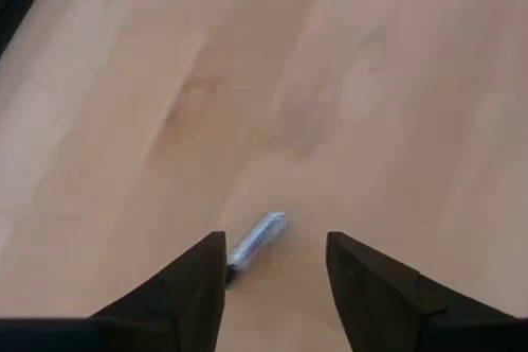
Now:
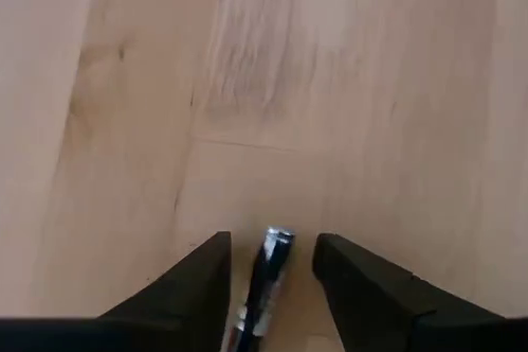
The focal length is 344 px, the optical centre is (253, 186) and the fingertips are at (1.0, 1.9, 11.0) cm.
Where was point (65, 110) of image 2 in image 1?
[162, 118]
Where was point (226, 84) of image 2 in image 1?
[281, 125]
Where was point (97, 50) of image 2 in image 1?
[197, 82]
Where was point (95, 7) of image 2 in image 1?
[203, 53]
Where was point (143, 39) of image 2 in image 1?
[230, 82]
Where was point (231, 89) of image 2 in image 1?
[283, 129]
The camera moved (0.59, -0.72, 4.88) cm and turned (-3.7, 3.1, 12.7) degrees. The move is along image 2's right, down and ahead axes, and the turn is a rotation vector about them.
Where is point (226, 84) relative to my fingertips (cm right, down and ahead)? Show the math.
In image 1: (281, 125)
Lens distortion: small
Without the rotation = (281, 125) rotated by (3.7, -3.1, -12.7) degrees = (246, 99)
Shift in x = 246 - 226 = 20 px
Pixels from centre = 246 - 253 = -7 px
Depth = (focal length * move right - pixels from centre * move ahead) / shift = (344 * 0.59 - (-7) * 4.88) / 20 = (202.96 - (-34.16)) / 20 = 237.12 / 20 = 11.9 cm
Right of the camera = (x - centre x) * depth / focal length = (226 - 253) * 11.9 / 344 = -0.9 cm
Down from the camera = (y - centre y) * depth / focal length = (84 - 186) * 11.9 / 344 = -3.5 cm
Offset = (right, down, depth) - fingertips = (-0.9, -3.5, 11.9) - (1.0, 1.9, 11.0) = (-1.9, -5.4, 0.9) cm
Would closing now pinch that exact spot? no
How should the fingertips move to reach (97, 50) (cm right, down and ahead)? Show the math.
In image 1: (197, 82)
Lens distortion: small
Without the rotation = (197, 82) rotated by (3.7, -3.1, -12.7) degrees = (152, 74)
Shift in x = 152 - 97 = 55 px
Pixels from centre = 152 - 253 = -101 px
Depth = (focal length * move right - pixels from centre * move ahead) / shift = (344 * 0.59 - (-101) * 4.88) / 55 = (202.96 - (-492.88)) / 55 = 695.84 / 55 = 12.7 cm
Right of the camera = (x - centre x) * depth / focal length = (97 - 253) * 12.7 / 344 = -5.8 cm
Down from the camera = (y - centre y) * depth / focal length = (50 - 186) * 12.7 / 344 = -5.0 cm
Offset = (right, down, depth) - fingertips = (-5.8, -5.0, 12.7) - (1.0, 1.9, 11.0) = (-6.8, -6.9, 1.7) cm
Would closing now pinch that exact spot? no
